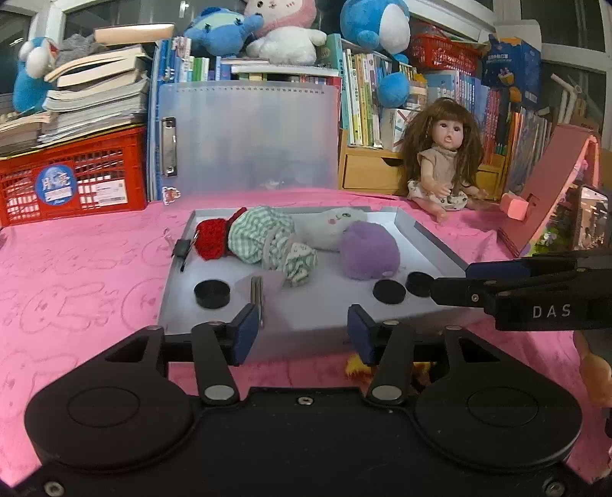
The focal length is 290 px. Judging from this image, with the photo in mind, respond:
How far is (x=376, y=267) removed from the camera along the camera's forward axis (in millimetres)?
282

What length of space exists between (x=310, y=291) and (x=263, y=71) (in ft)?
1.303

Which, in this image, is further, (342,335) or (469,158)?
(469,158)

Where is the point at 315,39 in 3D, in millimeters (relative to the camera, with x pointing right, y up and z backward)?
(22, 408, -473)

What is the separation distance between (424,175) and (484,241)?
0.169 m

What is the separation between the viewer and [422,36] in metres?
0.519

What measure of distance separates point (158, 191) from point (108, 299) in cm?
27.5

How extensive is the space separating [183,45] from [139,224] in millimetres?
301

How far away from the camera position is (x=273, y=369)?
0.187 m

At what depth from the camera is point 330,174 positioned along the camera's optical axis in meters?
0.511

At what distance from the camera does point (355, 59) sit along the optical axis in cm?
50.5

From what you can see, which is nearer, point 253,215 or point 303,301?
point 303,301

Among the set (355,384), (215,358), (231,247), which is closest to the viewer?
(215,358)

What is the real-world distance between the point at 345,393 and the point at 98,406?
59 millimetres

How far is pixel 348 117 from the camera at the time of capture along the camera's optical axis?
54.0 centimetres

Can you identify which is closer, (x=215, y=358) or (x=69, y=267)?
(x=215, y=358)

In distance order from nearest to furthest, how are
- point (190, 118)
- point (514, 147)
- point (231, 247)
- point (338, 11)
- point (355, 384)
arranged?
point (355, 384)
point (231, 247)
point (190, 118)
point (338, 11)
point (514, 147)

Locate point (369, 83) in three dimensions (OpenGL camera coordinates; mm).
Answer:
(139, 339, -534)

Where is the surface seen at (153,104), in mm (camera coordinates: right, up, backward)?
(-249, 226, -382)

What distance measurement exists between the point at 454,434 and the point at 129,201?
51.4 centimetres

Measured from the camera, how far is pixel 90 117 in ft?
1.083

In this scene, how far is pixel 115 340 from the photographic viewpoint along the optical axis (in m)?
0.187

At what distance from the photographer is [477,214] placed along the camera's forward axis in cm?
50.5
